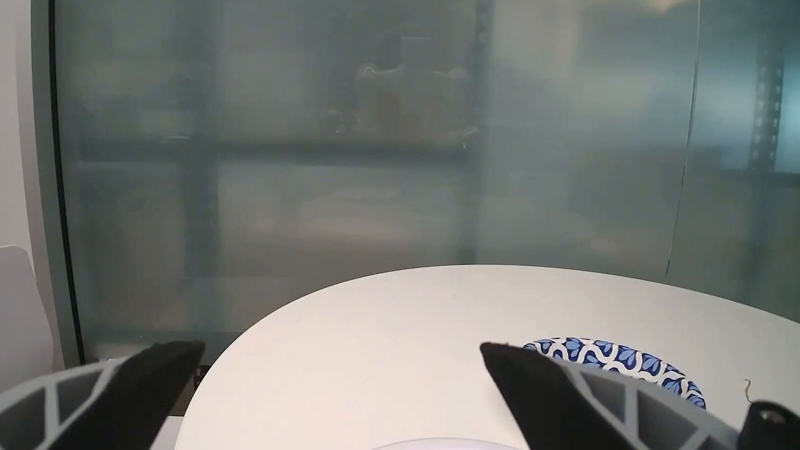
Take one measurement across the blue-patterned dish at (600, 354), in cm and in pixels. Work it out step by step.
Actual size ≈ 15.5 cm
Opposite edges: (549, 338), (698, 388)
Apparent size = √((698 - 549)² + (388 - 338)²) = 157 px
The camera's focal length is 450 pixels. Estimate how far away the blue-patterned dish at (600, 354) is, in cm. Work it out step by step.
Depth = focal length × actual size / apparent size = 450 × 15.5 / 157 = 44.4 cm
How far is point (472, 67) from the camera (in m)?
0.881
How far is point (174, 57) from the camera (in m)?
0.883
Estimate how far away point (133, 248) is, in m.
0.982
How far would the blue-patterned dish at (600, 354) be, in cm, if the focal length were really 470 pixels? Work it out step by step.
Depth = focal length × actual size / apparent size = 470 × 15.5 / 157 = 46.4 cm
